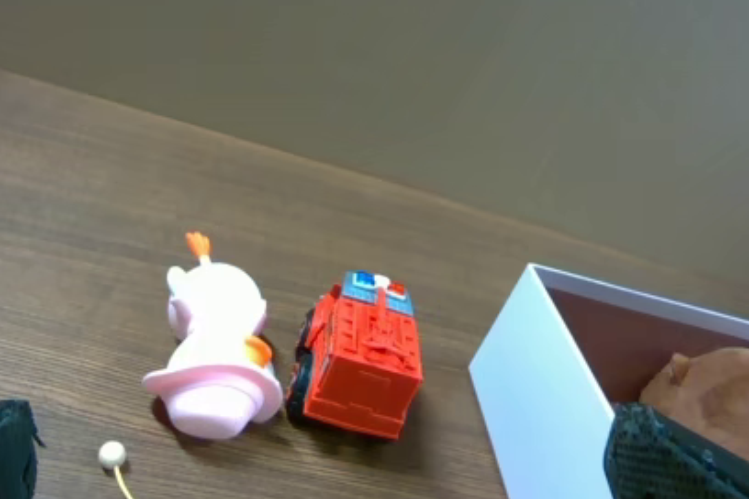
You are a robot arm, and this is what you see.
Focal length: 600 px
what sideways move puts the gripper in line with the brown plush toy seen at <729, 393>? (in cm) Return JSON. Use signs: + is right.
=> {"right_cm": 23.8}
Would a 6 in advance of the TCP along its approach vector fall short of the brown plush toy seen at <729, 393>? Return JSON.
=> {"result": true}
